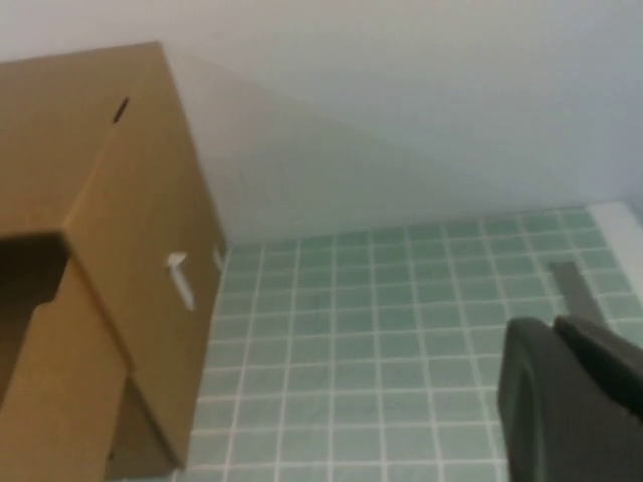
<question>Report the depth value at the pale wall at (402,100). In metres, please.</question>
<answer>0.687 metres.</answer>
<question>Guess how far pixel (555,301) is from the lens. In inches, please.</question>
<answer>25.6 inches.</answer>
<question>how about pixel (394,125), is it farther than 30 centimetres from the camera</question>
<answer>Yes.</answer>
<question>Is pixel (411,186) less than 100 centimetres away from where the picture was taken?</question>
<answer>Yes.</answer>
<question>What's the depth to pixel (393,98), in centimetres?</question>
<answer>68.5 centimetres.</answer>
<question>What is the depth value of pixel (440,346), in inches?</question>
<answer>24.6 inches.</answer>
